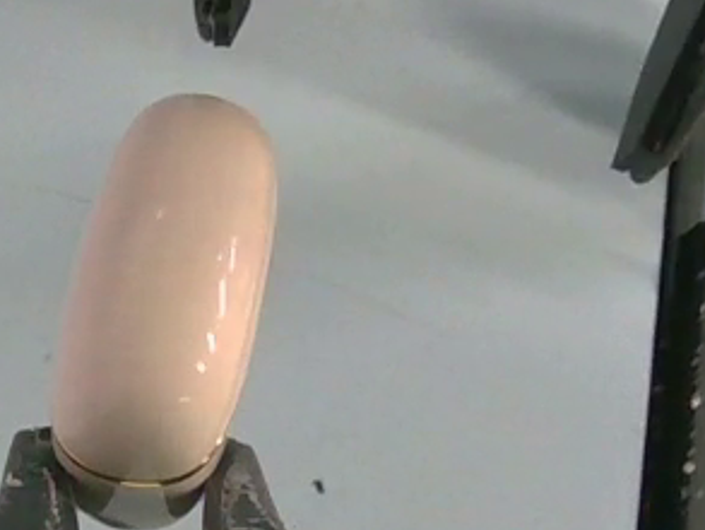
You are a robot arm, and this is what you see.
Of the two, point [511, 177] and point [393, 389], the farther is point [511, 177].
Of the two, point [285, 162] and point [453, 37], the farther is point [453, 37].
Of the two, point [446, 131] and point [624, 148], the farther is point [446, 131].
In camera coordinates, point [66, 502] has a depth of 11.0 cm.
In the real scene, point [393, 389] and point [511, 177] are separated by 13.2 cm, point to point.
